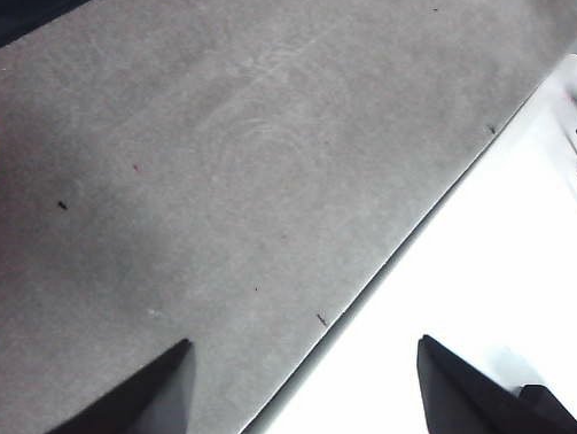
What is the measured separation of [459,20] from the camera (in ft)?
1.418

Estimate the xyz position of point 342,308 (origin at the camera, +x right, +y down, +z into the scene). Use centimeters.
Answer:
(3.4, 5.7, 32.3)

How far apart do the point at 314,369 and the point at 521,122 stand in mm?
277

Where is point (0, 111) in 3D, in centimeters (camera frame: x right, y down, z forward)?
(-14.7, -5.3, 27.4)

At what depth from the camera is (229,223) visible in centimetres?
30.8

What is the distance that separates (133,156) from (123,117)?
2.3cm

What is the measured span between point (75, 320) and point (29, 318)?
0.80 inches

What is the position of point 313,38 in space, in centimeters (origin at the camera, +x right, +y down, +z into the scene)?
(1.8, -12.5, 36.7)

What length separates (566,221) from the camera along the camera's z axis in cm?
42.3

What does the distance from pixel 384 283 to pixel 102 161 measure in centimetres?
18.7

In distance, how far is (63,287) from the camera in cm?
26.4

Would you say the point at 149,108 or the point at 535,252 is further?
the point at 535,252

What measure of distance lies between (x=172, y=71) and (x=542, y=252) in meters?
0.304

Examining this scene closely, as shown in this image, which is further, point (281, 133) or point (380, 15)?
point (380, 15)

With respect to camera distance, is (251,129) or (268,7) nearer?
(251,129)

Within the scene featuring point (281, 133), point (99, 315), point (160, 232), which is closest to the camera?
point (99, 315)

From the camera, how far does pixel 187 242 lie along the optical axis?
295 millimetres

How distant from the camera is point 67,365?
257 mm

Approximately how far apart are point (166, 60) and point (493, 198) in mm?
257

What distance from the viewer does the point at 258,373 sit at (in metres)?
0.292

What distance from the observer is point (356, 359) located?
0.318 m

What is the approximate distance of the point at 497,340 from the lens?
36.4 cm

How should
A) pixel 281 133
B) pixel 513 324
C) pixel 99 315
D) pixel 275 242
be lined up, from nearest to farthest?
pixel 99 315
pixel 275 242
pixel 281 133
pixel 513 324
